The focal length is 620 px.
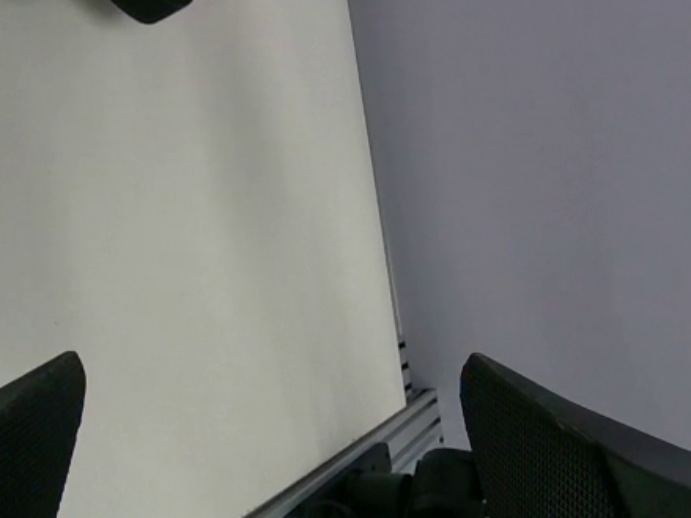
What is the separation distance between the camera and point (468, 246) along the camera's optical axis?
89.2 cm

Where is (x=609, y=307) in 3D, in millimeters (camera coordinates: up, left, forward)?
(-64, -337, 823)

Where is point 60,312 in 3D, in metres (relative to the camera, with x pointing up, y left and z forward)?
(-0.032, 0.169, 0.351)

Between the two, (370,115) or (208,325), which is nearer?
(208,325)

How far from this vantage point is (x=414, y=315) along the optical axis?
36.66 inches

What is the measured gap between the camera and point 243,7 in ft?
1.911

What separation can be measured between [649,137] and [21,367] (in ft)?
2.449

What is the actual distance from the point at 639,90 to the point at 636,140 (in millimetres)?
59

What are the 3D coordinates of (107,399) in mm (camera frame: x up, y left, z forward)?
(-88, 150, 373)

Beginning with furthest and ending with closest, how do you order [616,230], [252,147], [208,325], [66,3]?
[616,230]
[252,147]
[208,325]
[66,3]

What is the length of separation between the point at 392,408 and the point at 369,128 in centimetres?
37.0

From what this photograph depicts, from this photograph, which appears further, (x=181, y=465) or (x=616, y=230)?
(x=616, y=230)

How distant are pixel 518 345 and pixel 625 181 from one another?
250mm

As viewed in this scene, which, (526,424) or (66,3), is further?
(66,3)

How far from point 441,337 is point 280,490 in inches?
17.45

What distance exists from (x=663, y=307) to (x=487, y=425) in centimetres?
75.3

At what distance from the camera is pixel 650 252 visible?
798 mm

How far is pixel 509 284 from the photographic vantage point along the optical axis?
2.862 feet

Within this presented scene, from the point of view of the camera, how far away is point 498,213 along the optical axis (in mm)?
871

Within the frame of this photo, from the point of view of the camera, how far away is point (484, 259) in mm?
884

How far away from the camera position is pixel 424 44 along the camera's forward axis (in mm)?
895

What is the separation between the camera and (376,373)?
745 millimetres

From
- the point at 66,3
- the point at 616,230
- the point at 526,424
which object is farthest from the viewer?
the point at 616,230
